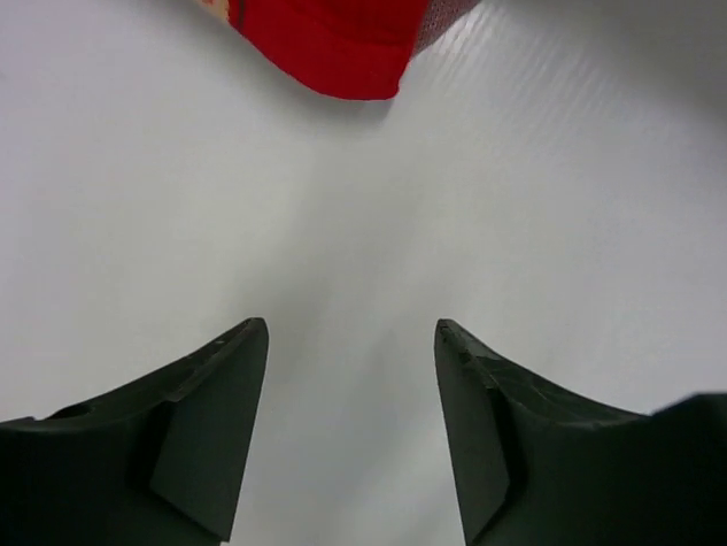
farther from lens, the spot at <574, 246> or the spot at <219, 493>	spot at <574, 246>
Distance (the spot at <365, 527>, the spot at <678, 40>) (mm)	312
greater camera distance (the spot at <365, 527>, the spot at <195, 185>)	spot at <365, 527>
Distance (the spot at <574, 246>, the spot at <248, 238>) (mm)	165
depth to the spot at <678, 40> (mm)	187
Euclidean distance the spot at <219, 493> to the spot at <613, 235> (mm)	204
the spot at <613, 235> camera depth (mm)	216
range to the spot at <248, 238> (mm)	235
